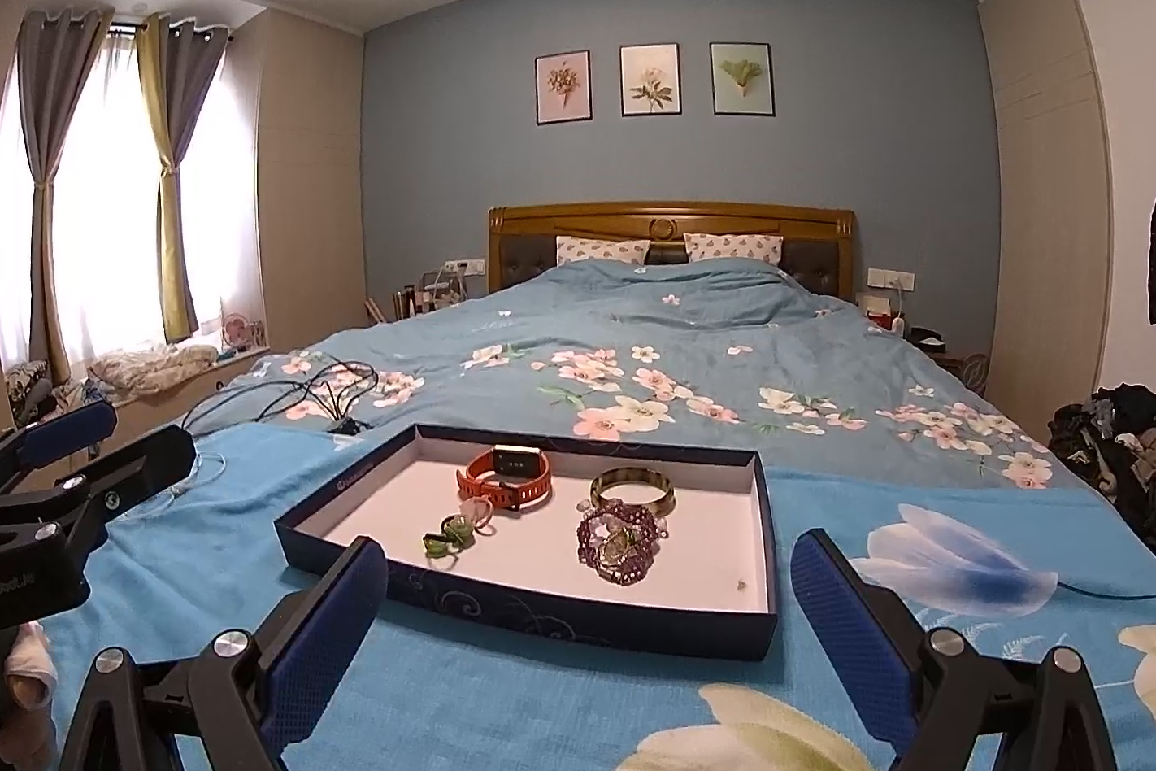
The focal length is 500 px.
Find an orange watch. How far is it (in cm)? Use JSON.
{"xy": [495, 485], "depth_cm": 35.0}
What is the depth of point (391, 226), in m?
2.715
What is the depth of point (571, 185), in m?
2.355
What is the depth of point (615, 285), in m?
1.998
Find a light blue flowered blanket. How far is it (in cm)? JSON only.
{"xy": [468, 757], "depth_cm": 16.3}
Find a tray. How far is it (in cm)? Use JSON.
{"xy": [694, 574], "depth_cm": 27.9}
